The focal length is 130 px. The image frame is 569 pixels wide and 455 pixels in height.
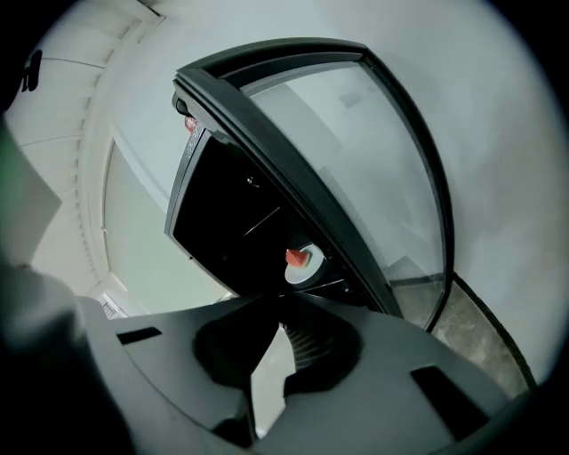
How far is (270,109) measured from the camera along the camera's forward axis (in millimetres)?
106

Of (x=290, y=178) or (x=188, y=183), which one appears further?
(x=188, y=183)

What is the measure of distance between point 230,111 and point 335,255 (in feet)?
0.472

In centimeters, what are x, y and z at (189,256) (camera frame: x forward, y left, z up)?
(34.1, 27.4, -8.8)

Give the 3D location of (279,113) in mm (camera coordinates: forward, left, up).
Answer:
(111, 4, 113)

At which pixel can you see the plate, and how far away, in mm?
(306,272), 389 mm

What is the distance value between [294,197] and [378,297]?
0.522 feet

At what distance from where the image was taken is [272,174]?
92 mm

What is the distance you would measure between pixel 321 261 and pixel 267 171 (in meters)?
0.343

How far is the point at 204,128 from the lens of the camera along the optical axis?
14.1 cm

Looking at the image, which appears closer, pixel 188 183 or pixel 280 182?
pixel 280 182

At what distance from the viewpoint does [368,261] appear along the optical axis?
0.127 metres

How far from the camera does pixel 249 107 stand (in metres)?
0.084

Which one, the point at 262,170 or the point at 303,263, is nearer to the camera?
the point at 262,170

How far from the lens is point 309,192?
9.9 cm

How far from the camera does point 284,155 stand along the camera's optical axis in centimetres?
9.2

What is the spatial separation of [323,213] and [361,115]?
0.623 feet

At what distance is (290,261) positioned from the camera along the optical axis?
17.58 inches
